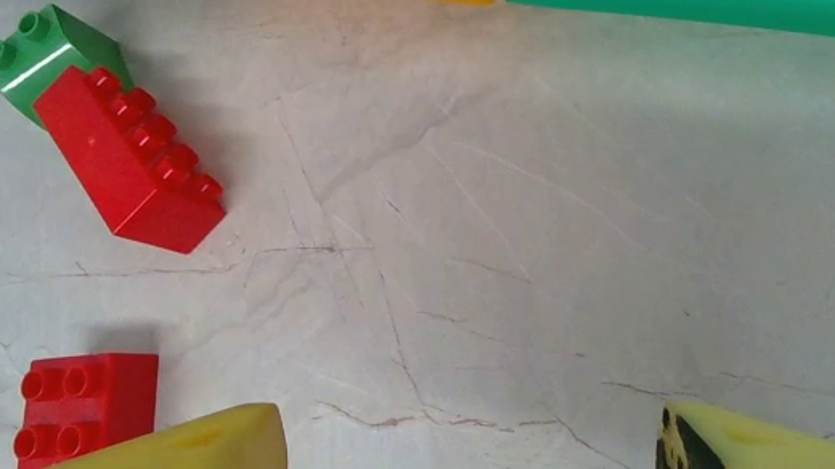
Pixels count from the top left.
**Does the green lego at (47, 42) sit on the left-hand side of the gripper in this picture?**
yes

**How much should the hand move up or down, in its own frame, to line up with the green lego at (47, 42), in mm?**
It's 26 mm up.

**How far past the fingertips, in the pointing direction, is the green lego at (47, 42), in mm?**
147 mm from the fingertips.

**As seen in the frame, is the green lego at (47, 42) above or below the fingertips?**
The green lego at (47, 42) appears above the fingertips in the frame.

